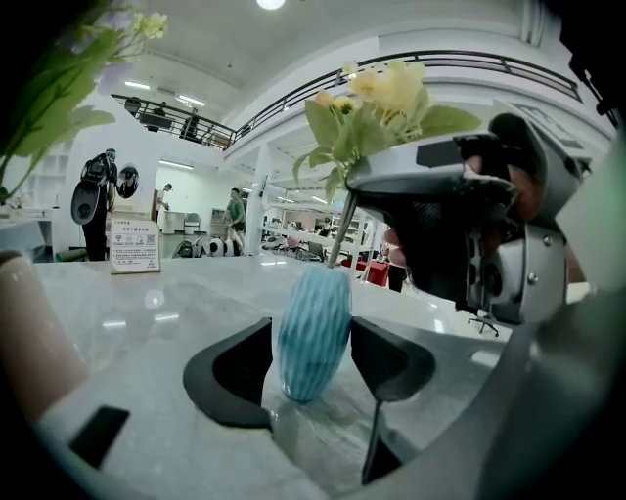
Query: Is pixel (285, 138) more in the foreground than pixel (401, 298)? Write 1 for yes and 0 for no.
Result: 0
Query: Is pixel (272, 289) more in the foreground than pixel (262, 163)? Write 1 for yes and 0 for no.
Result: 1
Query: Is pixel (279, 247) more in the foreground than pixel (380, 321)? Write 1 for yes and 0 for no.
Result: 0
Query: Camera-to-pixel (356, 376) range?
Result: roughly 0.127 meters
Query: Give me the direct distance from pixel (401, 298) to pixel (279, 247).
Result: roughly 2.095 meters
